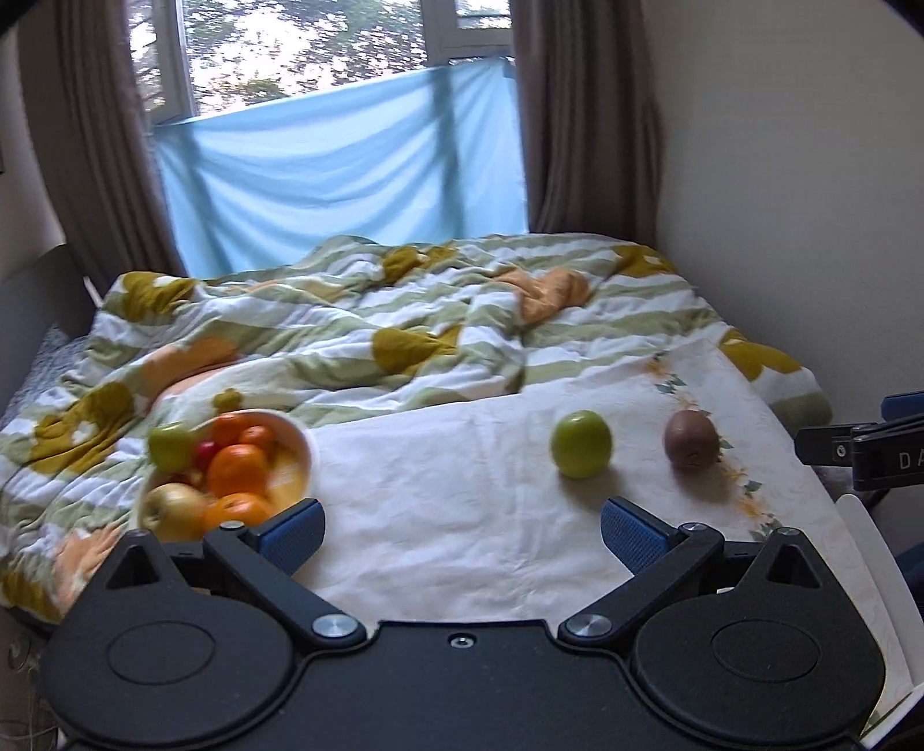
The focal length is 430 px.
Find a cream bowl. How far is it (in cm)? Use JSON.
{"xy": [301, 457], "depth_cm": 36.1}
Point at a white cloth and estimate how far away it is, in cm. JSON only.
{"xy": [462, 497], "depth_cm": 33.3}
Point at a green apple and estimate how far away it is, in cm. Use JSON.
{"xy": [581, 443], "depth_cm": 31.7}
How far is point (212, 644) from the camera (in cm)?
5.0
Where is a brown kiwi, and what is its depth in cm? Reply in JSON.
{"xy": [692, 439], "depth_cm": 31.0}
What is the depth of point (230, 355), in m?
0.833
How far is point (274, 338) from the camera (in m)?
0.869
